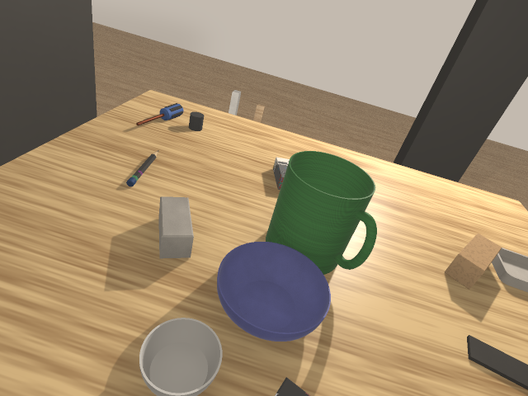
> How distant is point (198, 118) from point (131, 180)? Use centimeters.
About 20.7 cm
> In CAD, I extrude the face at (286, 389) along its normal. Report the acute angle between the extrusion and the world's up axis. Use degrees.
About 1 degree
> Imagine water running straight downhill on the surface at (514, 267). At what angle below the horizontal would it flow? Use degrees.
About 0 degrees
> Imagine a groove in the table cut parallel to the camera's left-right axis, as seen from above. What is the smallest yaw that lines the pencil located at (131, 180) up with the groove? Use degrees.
About 84 degrees
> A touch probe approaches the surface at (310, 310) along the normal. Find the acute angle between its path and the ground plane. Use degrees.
About 50 degrees
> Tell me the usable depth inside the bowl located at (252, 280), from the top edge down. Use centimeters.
About 3.1 cm
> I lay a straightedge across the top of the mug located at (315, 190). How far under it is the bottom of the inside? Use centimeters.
About 10.2 cm
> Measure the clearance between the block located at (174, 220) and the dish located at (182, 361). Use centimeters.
About 8.5 cm
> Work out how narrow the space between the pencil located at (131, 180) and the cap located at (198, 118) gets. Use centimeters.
About 10.9 cm
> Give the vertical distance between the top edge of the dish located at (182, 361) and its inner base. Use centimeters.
About 2.1 cm
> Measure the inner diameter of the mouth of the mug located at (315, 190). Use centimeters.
About 8.9 cm
